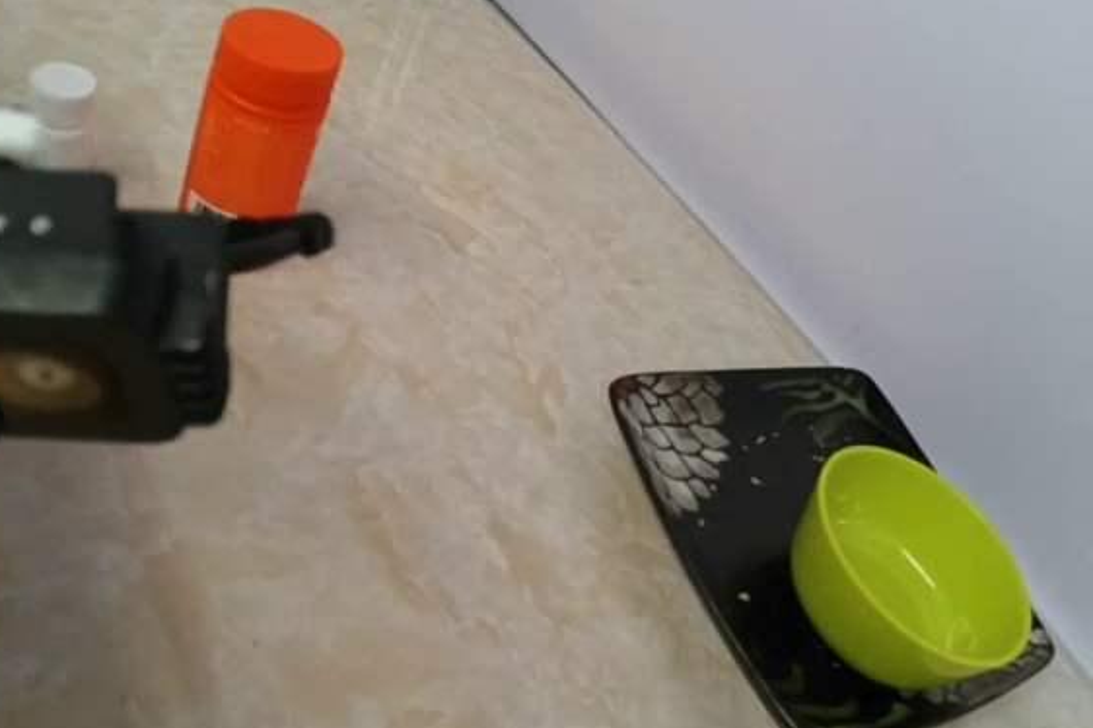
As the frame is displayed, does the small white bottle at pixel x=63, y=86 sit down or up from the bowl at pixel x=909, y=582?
Up
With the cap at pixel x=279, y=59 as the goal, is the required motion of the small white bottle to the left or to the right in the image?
Right
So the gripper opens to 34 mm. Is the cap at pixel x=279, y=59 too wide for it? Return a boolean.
True
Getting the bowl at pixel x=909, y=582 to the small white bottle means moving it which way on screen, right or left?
Left
